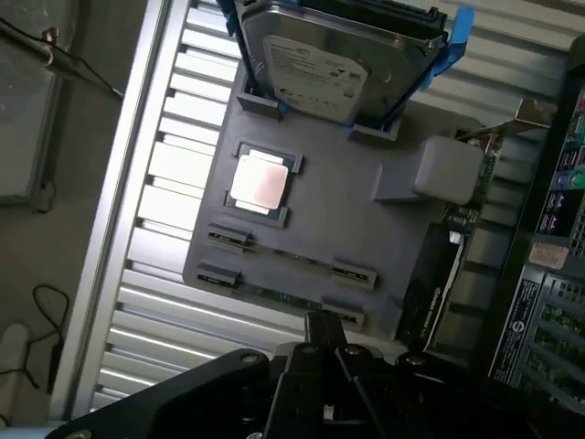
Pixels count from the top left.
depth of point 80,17 115.4 cm
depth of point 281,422 7.1 cm
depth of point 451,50 16.0 cm
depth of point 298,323 32.4 cm
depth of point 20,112 105.4 cm
